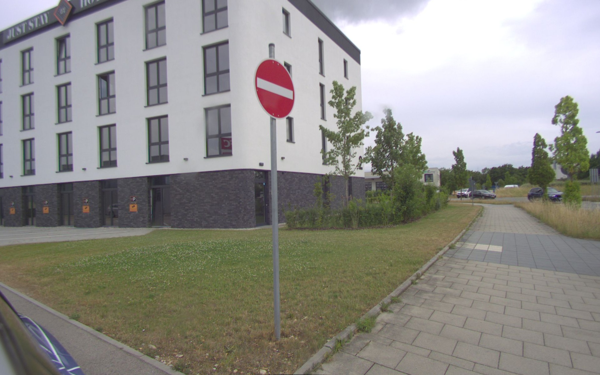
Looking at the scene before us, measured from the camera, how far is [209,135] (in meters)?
16.5

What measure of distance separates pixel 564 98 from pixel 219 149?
17.7 meters

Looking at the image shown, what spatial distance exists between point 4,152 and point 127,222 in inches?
544

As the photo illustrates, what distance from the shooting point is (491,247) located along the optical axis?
26.5ft

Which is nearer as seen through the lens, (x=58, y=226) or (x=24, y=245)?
(x=24, y=245)

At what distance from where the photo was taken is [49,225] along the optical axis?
69.3ft

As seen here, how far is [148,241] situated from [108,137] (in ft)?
34.2

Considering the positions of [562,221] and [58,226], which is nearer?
[562,221]

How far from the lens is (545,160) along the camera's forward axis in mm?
24707

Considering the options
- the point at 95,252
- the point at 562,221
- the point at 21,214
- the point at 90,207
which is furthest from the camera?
the point at 21,214

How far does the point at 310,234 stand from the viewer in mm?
11419

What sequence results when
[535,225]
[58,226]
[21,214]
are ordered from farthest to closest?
[21,214]
[58,226]
[535,225]

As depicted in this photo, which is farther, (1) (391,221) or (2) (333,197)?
(2) (333,197)

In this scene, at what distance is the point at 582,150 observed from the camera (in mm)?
15021

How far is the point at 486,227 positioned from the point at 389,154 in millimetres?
7884

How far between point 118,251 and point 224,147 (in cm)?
783

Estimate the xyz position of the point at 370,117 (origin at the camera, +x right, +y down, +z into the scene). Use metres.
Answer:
(3.47, -3.07, 14.41)

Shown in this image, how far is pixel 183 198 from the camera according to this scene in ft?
54.6

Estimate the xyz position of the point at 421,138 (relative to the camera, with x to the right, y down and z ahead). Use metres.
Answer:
(10.35, -3.79, 25.67)

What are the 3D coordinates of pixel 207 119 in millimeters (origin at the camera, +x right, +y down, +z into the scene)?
(-4658, -3424, 16515)

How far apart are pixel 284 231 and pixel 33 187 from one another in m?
20.2

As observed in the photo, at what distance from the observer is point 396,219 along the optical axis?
14.7 meters

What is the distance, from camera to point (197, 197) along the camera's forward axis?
1628 cm
